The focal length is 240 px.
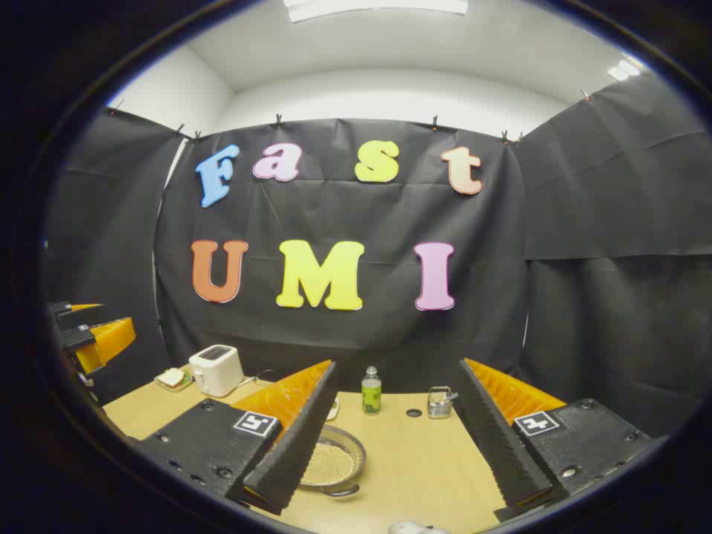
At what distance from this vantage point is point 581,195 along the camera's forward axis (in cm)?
55.6

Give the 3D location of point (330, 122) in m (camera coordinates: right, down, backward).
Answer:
(-0.177, -0.888, -1.074)

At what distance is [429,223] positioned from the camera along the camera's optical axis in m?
0.977

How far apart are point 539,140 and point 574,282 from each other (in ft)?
2.672

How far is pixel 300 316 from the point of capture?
95.8 centimetres

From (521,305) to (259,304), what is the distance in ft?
3.797

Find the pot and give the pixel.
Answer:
[333, 463]

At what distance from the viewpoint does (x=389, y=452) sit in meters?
0.449

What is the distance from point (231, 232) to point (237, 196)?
0.635 feet

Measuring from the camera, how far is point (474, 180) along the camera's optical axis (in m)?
0.975

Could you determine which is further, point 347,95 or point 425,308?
point 347,95

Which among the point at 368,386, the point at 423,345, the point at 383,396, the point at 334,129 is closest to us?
the point at 368,386

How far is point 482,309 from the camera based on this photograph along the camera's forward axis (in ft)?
2.970

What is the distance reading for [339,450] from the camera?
46.2 cm

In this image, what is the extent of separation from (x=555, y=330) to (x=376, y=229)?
0.897 metres

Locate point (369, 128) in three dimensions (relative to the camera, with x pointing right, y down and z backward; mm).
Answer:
(40, -834, -1068)

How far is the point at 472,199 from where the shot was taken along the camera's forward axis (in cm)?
96.3

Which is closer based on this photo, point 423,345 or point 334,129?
point 423,345
